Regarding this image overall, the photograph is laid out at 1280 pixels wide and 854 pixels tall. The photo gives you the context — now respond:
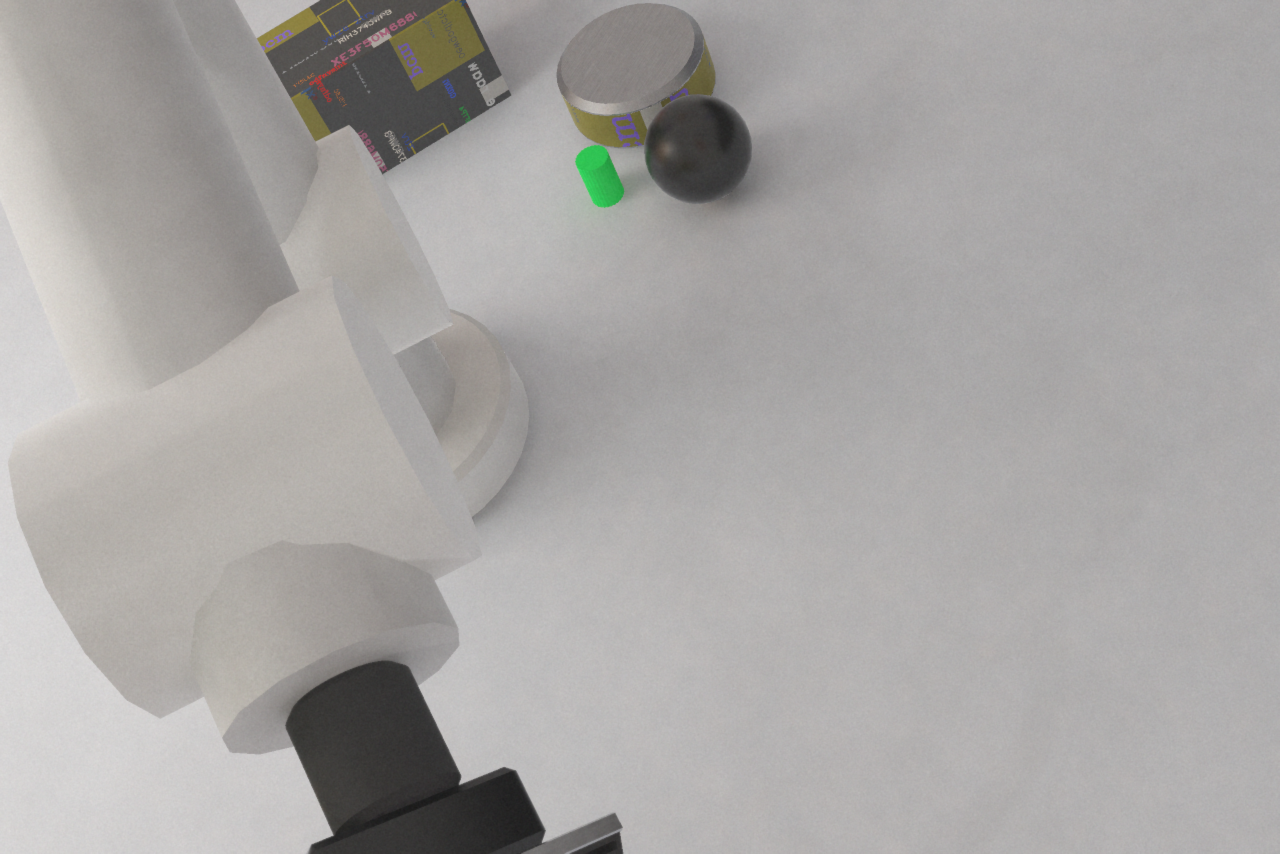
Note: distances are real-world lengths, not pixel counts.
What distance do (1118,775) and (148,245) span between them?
0.422 meters

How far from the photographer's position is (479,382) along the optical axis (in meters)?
0.857

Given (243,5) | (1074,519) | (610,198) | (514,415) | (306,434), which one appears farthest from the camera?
(243,5)

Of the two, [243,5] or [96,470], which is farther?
[243,5]

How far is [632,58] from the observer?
0.959 meters

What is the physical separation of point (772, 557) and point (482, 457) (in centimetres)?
14.9

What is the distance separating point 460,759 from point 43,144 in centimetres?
35.5

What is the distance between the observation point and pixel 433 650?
0.532 meters

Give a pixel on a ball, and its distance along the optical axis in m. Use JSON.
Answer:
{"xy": [698, 149], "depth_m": 0.886}

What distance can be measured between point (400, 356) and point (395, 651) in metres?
0.310

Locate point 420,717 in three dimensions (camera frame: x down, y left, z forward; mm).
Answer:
(85, 64, 509)

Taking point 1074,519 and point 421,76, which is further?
point 421,76

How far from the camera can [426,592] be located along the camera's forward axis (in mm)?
518

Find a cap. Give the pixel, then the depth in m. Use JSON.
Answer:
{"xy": [599, 176], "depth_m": 0.930}

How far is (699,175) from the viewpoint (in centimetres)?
89.1

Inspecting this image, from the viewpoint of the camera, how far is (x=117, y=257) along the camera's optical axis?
52.7cm

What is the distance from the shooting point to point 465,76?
0.998 m

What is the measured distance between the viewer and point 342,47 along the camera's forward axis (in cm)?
96.5

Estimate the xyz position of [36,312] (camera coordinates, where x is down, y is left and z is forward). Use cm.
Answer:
(-6.8, 35.8, 103.5)
